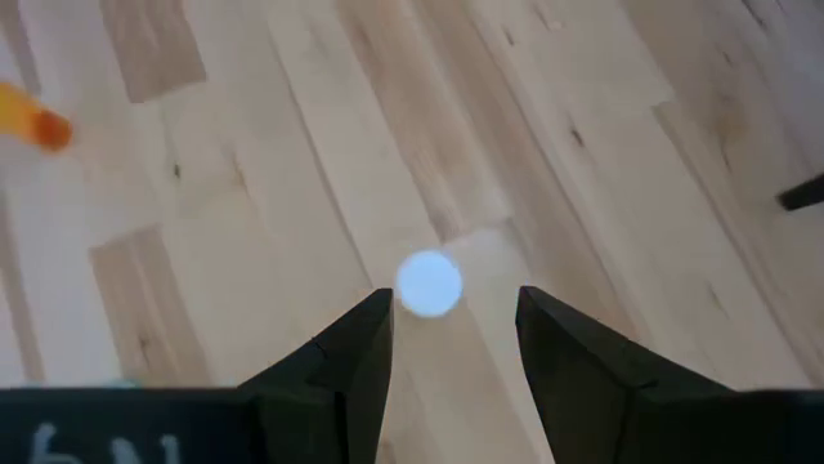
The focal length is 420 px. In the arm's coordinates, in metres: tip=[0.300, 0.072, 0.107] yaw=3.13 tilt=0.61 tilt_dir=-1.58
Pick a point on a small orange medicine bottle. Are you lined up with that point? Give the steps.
Small orange medicine bottle: pixel (32, 123)
Where the gripper would land if lowered vertically: (445, 316)
Error right in the image ≈ -0.211 m
Error up in the image ≈ 0.099 m
Image right, in the arm's axes = (cos(yaw), sin(yaw)) = (cos(3.13), sin(3.13)) = (-1.000, 0.012)
Image up, in the arm's axes = (-sin(yaw), cos(yaw)) = (-0.012, -1.000)
Move = error right · image right + error up · image up = -0.211 · (-1.000, 0.012) + 0.099 · (-0.012, -1.000) = (0.210, -0.102) m
Goal = tip + move = (0.300, 0.072) + (0.210, -0.102) = (0.510, -0.030) m
Length of the move = √(0.210² + (-0.102)²) = 0.233 m
Lined up (within 0.02 m)? 0.233 ≥ 0.02, so no
